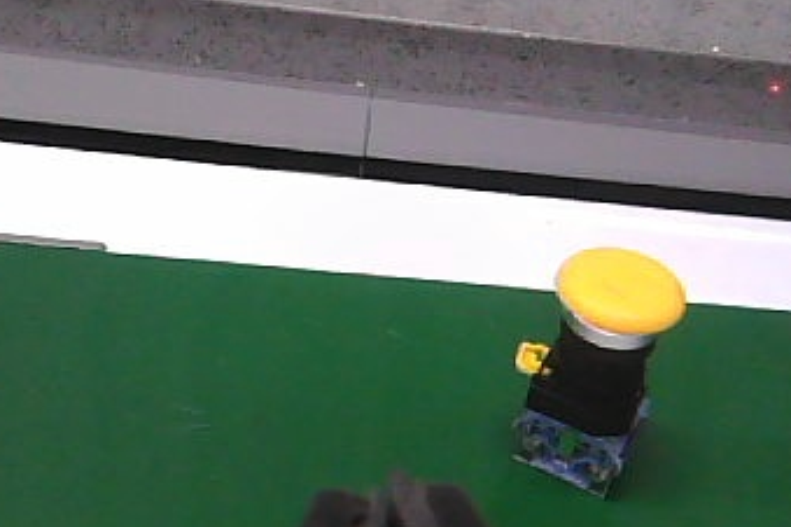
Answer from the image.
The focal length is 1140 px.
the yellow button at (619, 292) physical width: 37 millimetres
